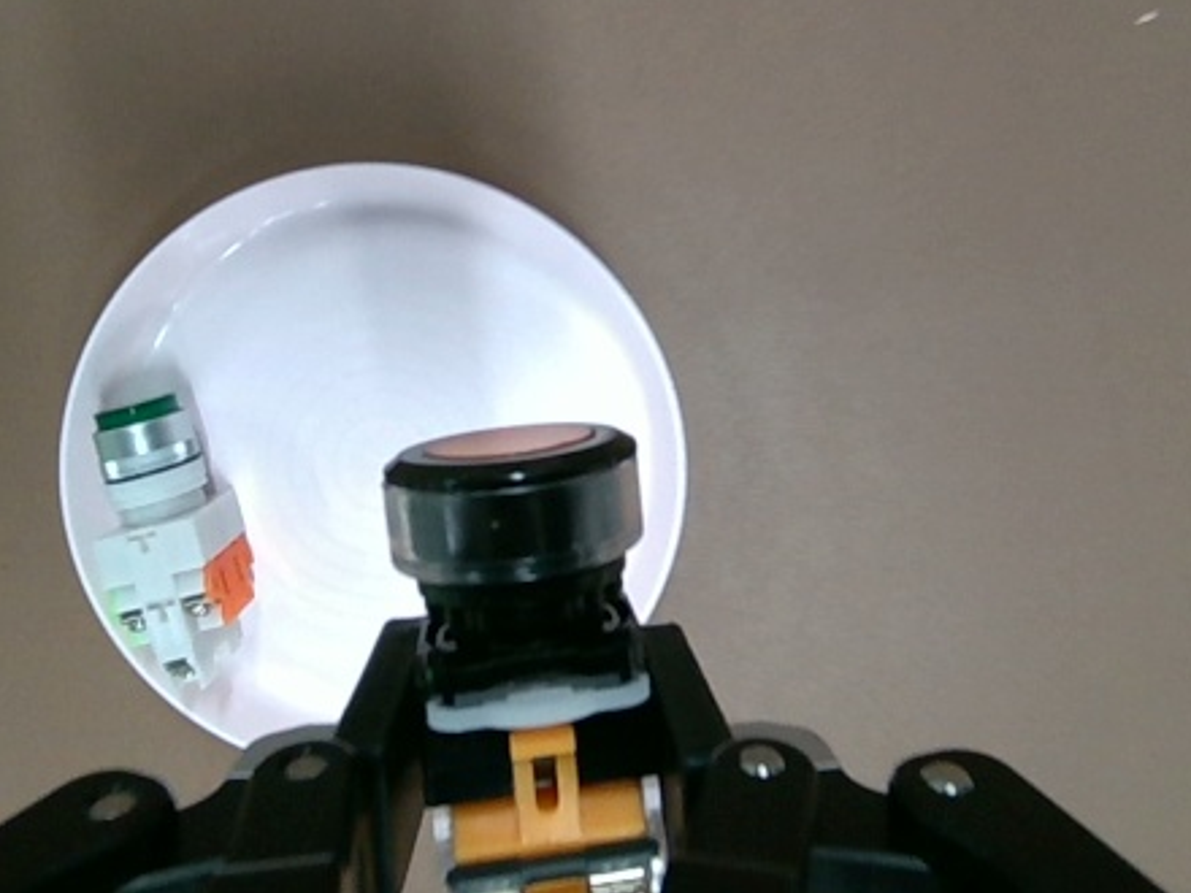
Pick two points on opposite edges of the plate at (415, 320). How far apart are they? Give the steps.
Physical size ≈ 18.1 cm
Edge pixels: (67, 527), (653, 334)
Apparent size = sqrt((653 - 67)^2 + (527 - 334)^2) = 617 px
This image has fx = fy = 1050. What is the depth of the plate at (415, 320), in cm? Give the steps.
Depth = focal length * physical size / apparent size = 1050 * 18.1 / 617 = 30.8 cm
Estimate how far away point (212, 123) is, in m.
0.320
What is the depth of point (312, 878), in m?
0.090
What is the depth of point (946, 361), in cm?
33.4
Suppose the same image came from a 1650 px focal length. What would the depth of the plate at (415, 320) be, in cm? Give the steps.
Depth = focal length * physical size / apparent size = 1650 * 18.1 / 617 = 48.4 cm
